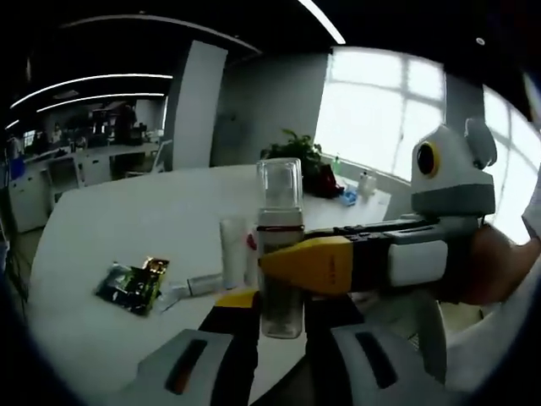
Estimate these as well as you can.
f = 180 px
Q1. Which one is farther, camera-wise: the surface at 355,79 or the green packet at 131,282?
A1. surface at 355,79

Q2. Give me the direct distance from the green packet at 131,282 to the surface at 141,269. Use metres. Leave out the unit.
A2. 0.05

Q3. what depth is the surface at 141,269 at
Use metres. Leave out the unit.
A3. 0.31

